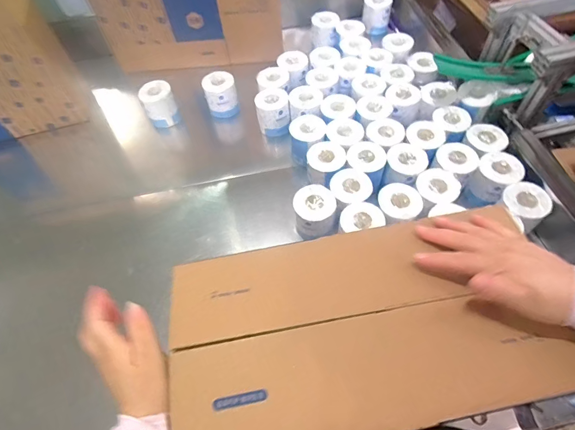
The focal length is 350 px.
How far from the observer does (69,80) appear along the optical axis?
1.15 meters

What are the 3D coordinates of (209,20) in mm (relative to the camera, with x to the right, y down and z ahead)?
(-259, -649, 1182)

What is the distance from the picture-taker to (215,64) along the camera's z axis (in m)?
1.31

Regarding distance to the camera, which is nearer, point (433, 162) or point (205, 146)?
point (433, 162)

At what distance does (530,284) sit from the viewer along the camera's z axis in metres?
0.32

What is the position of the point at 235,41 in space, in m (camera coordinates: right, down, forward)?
(-0.180, -0.606, 1.239)

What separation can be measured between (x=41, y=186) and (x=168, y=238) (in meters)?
0.65

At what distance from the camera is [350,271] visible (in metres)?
0.39

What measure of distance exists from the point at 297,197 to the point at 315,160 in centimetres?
12.3

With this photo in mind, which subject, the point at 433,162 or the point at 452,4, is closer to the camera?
the point at 433,162

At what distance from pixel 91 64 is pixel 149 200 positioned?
956 mm

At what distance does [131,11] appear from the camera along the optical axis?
3.777ft

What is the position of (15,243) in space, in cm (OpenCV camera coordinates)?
(-74.6, 7.9, 97.1)

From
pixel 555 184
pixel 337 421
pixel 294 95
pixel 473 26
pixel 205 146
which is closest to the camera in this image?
pixel 337 421

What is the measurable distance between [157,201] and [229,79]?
43.5 cm

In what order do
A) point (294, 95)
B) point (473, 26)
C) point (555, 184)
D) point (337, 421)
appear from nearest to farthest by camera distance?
point (337, 421), point (555, 184), point (294, 95), point (473, 26)

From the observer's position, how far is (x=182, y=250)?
37.03 inches

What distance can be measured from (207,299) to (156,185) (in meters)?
0.94

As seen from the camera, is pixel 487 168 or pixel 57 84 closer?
pixel 487 168

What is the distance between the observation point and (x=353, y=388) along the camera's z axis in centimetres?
31.8

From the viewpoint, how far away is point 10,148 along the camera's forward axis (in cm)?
120.3

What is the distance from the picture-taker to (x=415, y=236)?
400mm

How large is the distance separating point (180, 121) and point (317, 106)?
1.631ft
